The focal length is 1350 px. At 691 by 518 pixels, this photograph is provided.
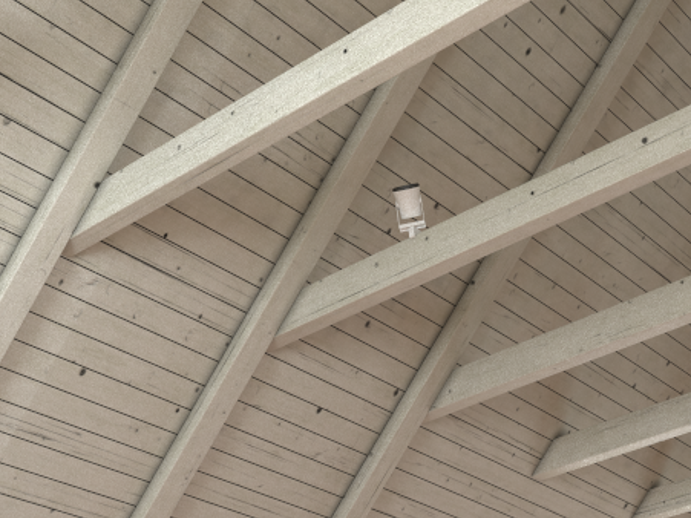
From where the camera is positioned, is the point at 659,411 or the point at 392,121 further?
the point at 659,411

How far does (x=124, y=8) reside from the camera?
96.8 inches

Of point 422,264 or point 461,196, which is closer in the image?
point 422,264

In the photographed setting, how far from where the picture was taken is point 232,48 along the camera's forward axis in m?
2.65

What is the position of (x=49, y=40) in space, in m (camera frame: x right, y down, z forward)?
(-0.53, -0.39, 2.38)

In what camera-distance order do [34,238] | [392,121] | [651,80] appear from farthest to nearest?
1. [651,80]
2. [392,121]
3. [34,238]

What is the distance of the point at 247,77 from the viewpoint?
2.69m

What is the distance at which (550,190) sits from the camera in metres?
2.63

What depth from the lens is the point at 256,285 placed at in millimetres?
2909

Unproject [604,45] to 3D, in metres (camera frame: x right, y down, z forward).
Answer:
(0.62, -0.51, 3.35)

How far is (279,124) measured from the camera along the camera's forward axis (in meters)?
2.28

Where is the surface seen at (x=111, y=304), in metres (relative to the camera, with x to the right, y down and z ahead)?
(-0.47, 0.09, 2.68)

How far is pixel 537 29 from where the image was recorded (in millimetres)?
3178

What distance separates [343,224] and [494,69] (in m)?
0.51

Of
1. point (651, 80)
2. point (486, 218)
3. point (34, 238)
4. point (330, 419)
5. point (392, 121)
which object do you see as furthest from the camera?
point (651, 80)

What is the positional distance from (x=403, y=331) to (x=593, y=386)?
0.84 meters

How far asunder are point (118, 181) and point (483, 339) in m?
1.30

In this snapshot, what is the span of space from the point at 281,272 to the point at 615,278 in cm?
120

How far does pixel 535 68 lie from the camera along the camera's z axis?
127 inches

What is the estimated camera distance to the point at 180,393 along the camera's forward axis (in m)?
2.88

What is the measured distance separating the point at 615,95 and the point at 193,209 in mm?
1248

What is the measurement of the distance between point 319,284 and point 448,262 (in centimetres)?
32

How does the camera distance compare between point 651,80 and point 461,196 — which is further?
point 651,80
